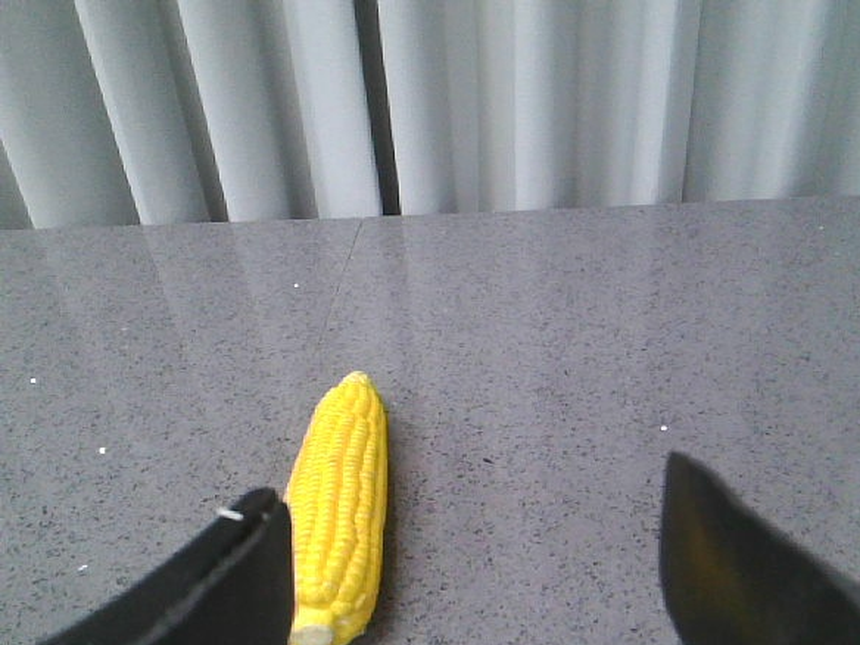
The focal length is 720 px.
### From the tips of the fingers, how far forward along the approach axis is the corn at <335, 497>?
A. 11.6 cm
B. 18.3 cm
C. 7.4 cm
B

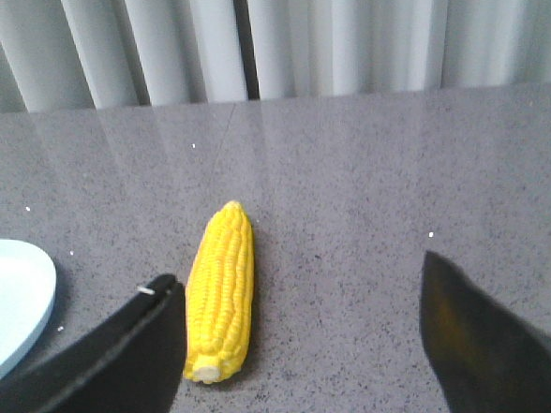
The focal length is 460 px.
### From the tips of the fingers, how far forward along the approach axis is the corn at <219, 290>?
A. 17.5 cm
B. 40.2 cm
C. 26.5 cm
A

